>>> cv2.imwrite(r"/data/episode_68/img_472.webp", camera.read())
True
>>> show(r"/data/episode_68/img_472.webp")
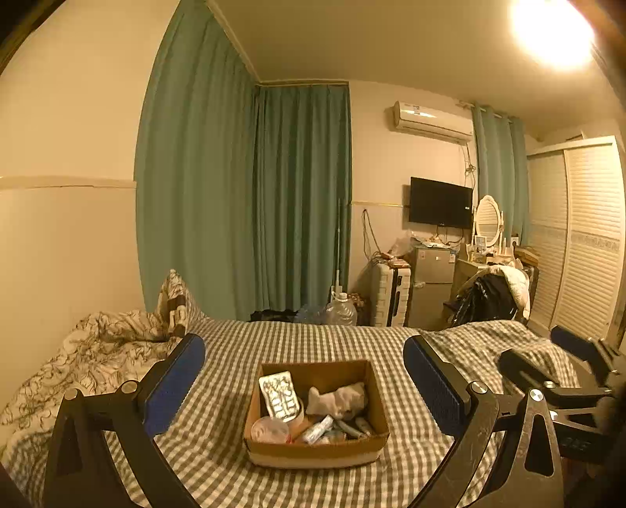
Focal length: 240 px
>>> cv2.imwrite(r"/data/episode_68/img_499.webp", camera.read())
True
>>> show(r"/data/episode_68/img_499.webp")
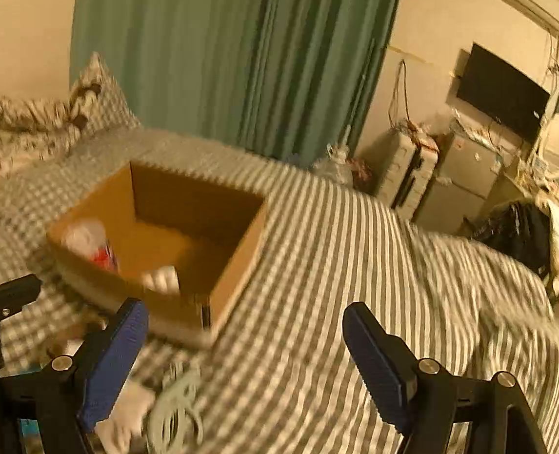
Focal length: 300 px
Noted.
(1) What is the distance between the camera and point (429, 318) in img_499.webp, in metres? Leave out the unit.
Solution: 0.43
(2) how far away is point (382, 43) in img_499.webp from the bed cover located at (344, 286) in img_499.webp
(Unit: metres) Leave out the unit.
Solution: 1.99
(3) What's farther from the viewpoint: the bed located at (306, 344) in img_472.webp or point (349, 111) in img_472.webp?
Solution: point (349, 111) in img_472.webp
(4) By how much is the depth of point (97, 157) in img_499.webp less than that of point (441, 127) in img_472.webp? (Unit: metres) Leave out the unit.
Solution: 1.23
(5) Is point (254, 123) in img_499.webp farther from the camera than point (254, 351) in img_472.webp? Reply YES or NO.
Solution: YES.
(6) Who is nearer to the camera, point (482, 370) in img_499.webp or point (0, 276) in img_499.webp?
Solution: point (0, 276) in img_499.webp
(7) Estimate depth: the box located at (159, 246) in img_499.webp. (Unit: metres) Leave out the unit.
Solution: 0.43
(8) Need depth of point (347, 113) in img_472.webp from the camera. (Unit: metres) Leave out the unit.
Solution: 2.02
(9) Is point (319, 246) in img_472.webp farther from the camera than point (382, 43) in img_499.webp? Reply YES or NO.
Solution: YES.
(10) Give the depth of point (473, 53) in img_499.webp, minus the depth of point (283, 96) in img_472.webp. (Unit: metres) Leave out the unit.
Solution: -0.58
